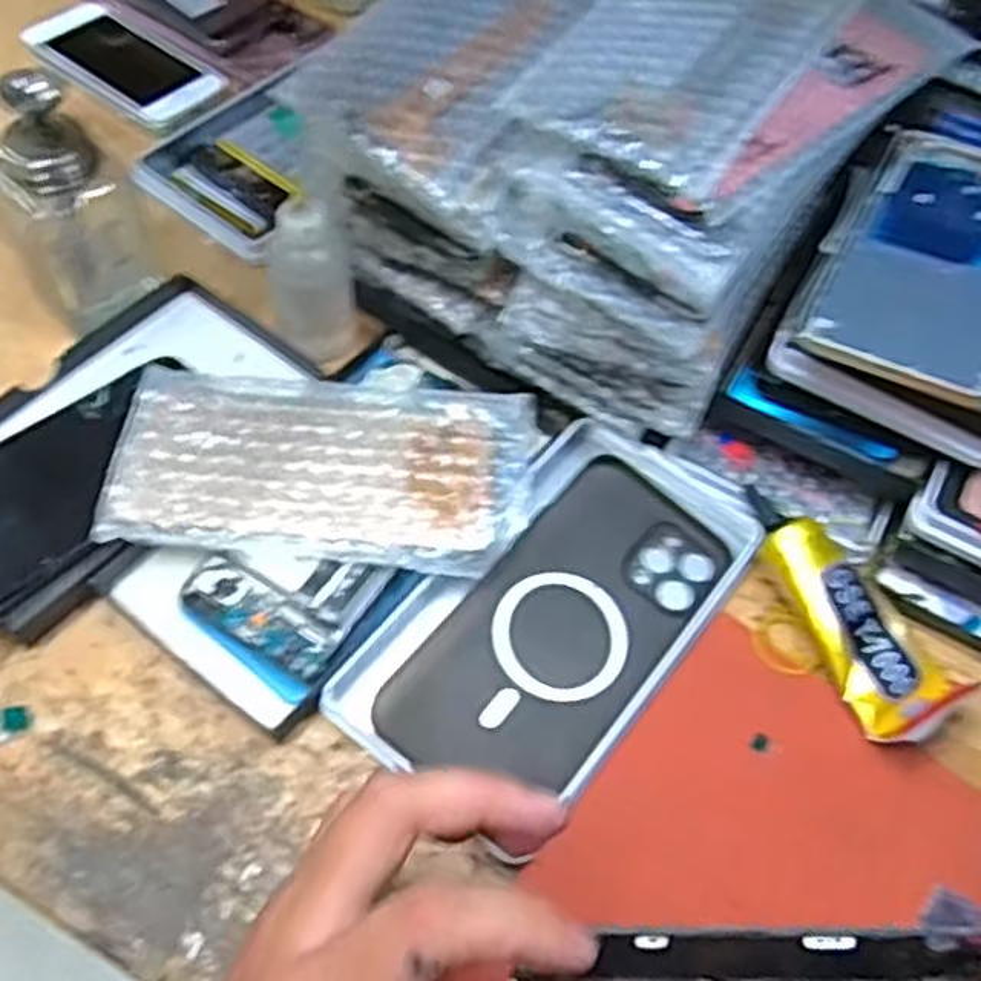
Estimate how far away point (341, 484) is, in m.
0.426
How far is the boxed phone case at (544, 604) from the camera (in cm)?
41.8
